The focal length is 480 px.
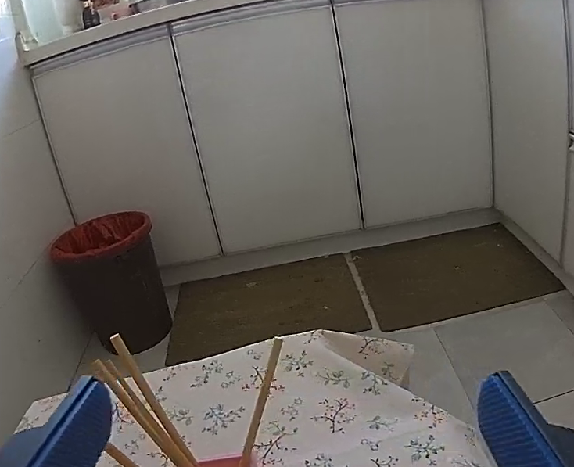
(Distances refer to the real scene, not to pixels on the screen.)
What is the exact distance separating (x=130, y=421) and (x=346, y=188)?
2.972 ft

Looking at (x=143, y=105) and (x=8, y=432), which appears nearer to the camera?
(x=8, y=432)

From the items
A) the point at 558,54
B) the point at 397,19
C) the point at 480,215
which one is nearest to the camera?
the point at 558,54

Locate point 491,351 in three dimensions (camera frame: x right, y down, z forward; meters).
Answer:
(0.435, 0.249, 0.941)

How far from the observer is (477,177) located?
1.321 meters

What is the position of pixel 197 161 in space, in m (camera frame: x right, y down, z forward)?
(-0.237, -0.191, 1.255)

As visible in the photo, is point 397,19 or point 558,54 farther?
point 397,19

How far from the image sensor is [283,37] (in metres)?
1.131

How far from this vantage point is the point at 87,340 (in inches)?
48.61

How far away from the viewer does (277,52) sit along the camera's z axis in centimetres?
114.6

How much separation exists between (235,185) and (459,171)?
63.2 centimetres

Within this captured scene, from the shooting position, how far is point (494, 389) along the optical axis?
10.4cm

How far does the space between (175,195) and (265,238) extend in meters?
0.282

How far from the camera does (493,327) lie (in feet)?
3.312

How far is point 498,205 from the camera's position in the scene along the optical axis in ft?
4.395

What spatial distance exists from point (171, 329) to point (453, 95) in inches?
38.50

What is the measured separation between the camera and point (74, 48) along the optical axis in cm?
108.7

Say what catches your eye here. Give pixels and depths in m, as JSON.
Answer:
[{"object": "dark bin", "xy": [116, 281], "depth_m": 1.068}]
